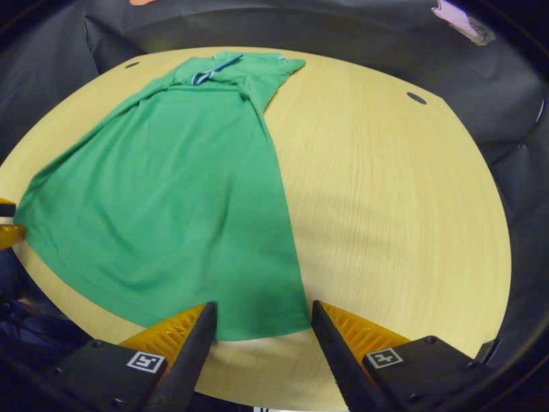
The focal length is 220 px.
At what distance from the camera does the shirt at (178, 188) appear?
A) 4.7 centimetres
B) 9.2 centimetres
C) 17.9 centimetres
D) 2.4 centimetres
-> C
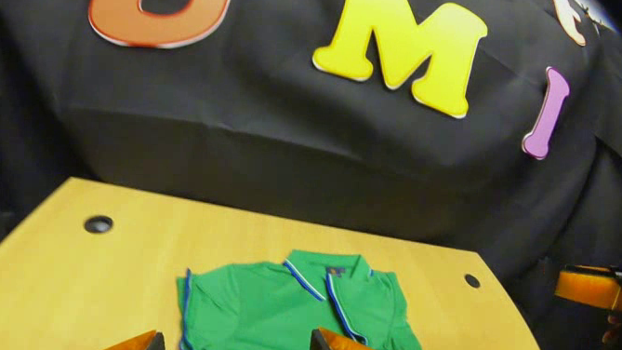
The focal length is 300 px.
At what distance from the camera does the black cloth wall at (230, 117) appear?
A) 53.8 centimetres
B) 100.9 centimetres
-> A
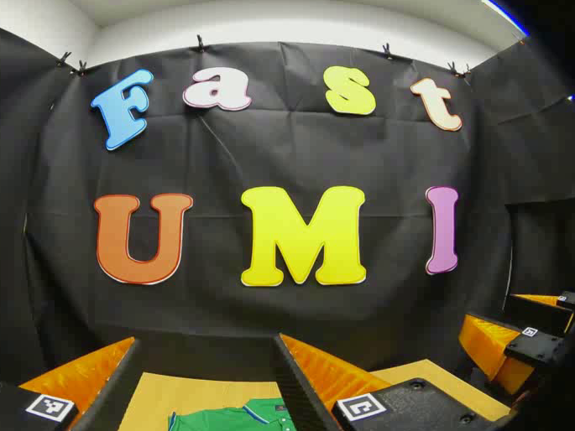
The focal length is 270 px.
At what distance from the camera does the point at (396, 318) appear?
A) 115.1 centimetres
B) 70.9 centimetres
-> B
